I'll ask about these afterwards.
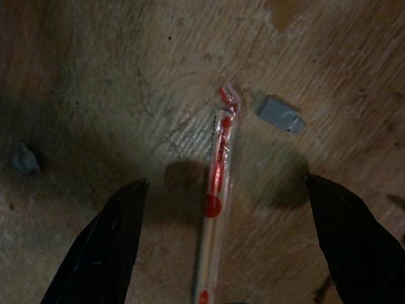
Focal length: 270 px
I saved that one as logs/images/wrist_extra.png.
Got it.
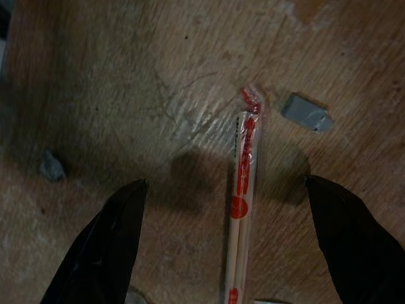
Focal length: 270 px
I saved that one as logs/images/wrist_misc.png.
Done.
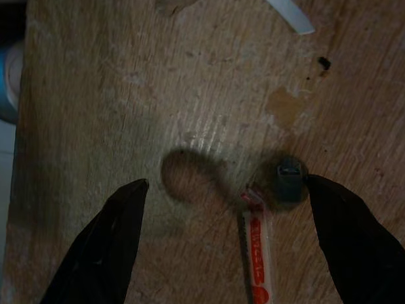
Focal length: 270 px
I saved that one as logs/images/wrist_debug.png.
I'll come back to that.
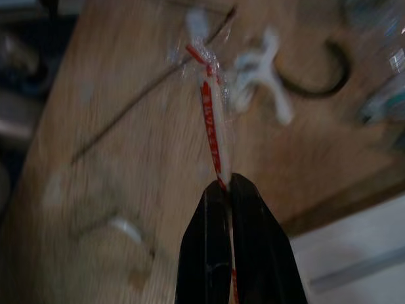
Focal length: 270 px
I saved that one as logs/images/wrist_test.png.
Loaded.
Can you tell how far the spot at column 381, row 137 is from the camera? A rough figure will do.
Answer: Estimated at 25 centimetres.
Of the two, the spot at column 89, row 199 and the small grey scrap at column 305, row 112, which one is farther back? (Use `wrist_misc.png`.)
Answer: The spot at column 89, row 199, it's more distant.
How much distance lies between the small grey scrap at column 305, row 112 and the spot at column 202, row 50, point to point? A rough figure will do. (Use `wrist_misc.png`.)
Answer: Looks like 5 centimetres.
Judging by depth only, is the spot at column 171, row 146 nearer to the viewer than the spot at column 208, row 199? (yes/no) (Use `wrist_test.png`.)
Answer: No.
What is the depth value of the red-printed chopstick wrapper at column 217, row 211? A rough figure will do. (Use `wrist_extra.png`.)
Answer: I'd say 11 centimetres.
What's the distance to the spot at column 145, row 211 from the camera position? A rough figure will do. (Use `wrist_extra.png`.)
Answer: The depth is 12 centimetres.
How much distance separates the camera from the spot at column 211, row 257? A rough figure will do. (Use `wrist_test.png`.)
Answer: Roughly 7 centimetres.
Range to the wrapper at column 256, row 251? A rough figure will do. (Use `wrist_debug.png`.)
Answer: Its depth is about 12 centimetres.
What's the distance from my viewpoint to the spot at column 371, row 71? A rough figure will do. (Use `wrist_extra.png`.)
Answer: 10 centimetres from the camera.
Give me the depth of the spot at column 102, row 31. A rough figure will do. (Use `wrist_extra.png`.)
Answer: 10 centimetres or so.
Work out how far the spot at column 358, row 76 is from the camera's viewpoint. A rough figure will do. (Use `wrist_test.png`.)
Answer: It's 27 centimetres away.
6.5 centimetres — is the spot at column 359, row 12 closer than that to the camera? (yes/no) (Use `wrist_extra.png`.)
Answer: No.
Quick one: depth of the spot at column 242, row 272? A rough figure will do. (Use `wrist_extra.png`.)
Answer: I'd say 12 centimetres.
